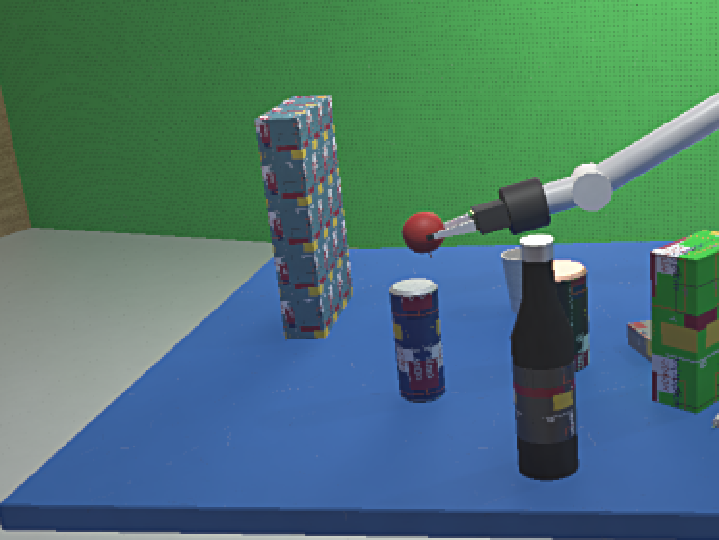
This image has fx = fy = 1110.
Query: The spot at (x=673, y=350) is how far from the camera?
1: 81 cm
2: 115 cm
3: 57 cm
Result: 2
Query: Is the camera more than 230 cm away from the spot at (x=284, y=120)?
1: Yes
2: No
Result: 2
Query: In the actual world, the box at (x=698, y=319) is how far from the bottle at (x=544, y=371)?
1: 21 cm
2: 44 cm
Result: 1
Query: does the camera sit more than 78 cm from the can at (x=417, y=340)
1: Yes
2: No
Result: 1
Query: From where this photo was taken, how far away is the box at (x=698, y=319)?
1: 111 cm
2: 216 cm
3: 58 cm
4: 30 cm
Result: 1
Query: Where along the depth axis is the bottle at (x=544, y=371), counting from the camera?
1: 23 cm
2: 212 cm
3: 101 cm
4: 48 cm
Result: 3
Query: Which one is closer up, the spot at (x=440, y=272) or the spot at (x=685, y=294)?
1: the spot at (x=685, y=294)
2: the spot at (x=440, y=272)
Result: 1
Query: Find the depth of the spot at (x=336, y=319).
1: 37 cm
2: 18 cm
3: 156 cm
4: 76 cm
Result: 3
